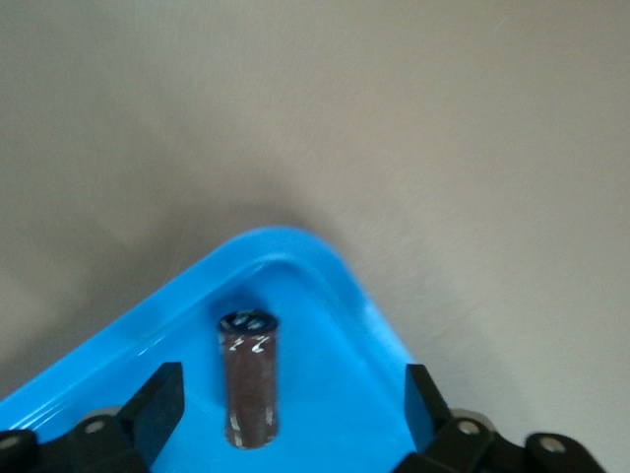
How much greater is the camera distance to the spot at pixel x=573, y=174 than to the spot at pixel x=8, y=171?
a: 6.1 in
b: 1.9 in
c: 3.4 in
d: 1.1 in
d
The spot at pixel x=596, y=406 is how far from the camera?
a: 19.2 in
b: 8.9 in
b
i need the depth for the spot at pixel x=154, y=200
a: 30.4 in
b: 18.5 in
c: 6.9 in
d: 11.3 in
c
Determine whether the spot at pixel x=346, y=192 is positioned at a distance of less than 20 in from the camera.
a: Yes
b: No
a
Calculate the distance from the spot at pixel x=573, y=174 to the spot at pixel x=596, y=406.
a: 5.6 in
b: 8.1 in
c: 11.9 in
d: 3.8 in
a
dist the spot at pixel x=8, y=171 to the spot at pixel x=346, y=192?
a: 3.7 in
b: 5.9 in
b
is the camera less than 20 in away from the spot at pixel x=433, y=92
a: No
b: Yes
b
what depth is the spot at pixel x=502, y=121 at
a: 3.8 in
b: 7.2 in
b
